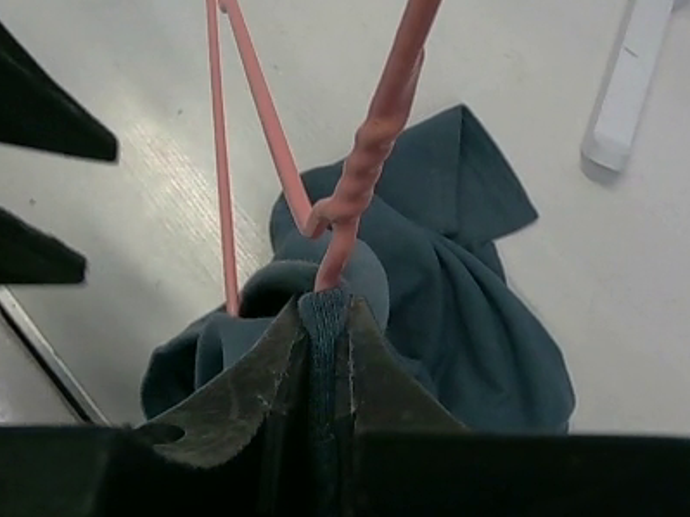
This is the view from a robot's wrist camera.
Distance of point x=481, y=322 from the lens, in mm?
Point x=481, y=322 sits about 421 millimetres away.
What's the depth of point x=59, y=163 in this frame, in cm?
Approximately 47.1 centimetres.
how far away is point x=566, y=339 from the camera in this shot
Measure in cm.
That's 46.8 centimetres.
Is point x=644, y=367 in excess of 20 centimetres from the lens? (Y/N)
Y
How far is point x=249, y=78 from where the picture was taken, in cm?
That's 48.8 centimetres.
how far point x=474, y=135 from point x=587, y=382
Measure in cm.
It comes to 18.7 centimetres.
